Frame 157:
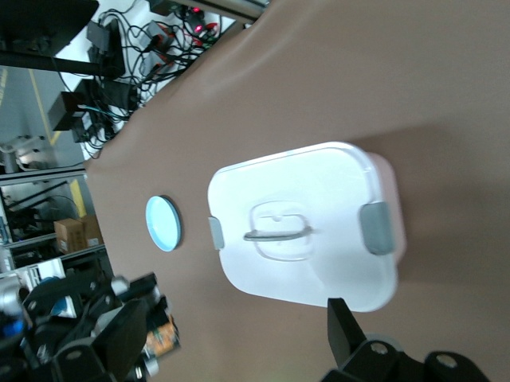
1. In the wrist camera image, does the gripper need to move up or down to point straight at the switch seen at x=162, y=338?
Down
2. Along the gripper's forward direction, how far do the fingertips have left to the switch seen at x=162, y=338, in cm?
12.0cm
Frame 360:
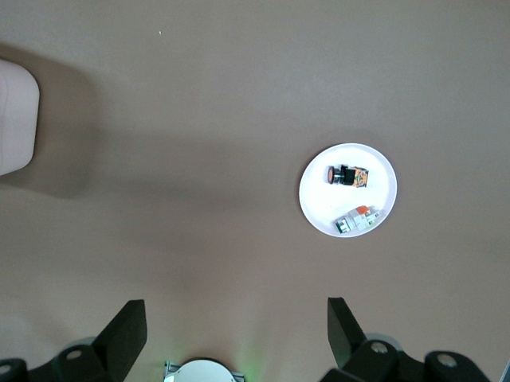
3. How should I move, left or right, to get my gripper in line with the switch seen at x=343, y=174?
Right
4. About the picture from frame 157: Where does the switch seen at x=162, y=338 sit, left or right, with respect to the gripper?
Left
